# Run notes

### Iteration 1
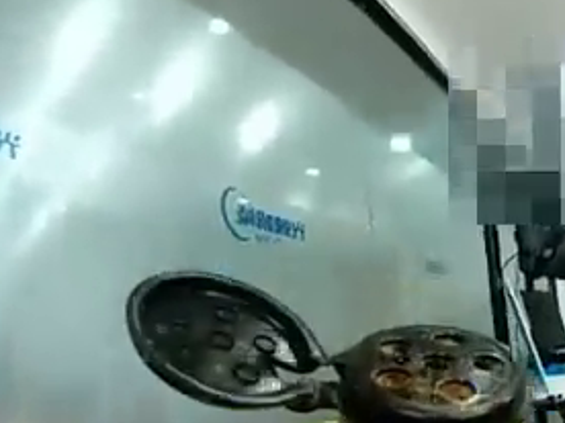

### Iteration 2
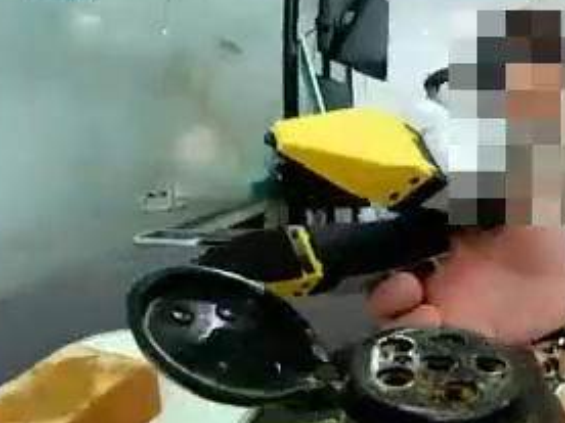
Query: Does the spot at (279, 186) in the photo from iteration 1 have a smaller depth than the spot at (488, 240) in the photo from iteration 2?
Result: No.
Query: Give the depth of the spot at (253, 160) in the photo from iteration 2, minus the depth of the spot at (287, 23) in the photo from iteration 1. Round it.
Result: 54 cm.
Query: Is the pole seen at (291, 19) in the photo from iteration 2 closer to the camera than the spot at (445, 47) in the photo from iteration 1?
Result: Yes.
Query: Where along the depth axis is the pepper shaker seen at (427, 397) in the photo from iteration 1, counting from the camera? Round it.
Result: 7 cm.
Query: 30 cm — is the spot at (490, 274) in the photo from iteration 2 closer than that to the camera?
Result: Yes.
